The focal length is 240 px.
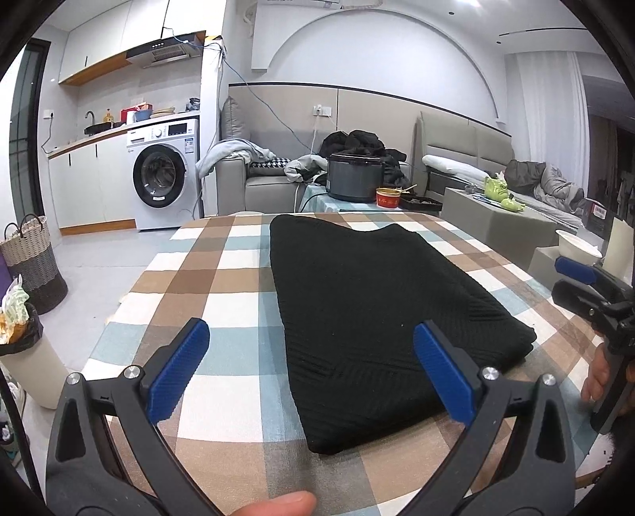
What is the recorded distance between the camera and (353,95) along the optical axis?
2631mm

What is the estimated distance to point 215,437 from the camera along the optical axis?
0.470ft

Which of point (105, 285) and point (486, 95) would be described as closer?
point (105, 285)

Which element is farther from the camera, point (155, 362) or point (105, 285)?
point (105, 285)

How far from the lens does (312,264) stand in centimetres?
35.7

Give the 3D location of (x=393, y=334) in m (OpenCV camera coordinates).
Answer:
(0.084, 0.085, 0.233)

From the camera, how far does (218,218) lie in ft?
2.002

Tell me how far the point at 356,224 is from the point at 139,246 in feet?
6.152

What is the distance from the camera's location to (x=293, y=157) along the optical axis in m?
2.682

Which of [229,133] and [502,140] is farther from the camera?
[502,140]

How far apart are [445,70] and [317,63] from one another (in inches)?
79.03

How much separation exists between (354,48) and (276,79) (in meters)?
1.146

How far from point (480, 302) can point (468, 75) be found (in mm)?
4387

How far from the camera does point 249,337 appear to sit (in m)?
0.257

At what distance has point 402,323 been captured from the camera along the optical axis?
0.248 metres

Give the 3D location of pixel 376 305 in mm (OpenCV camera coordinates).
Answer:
(76, 62, 276)

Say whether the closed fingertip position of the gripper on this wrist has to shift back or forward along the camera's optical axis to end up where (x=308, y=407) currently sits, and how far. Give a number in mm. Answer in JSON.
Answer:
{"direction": "forward", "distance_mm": 25}

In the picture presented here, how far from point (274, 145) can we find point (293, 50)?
4.487 feet

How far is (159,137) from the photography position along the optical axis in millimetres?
1689

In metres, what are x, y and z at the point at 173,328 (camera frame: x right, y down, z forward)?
(-0.165, 0.092, 0.251)

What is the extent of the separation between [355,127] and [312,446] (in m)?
3.198

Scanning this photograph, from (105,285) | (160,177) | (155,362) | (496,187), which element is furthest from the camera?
(160,177)

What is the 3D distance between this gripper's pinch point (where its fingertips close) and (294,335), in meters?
0.107

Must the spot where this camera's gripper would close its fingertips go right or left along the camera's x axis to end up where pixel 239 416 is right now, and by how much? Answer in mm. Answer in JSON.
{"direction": "left", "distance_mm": 60}

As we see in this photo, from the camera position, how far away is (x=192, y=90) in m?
2.246

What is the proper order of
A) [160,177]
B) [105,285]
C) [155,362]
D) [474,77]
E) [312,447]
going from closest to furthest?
[155,362]
[312,447]
[105,285]
[160,177]
[474,77]

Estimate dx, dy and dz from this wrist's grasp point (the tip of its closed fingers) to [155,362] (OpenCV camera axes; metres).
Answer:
(-0.057, 0.006, -0.061)
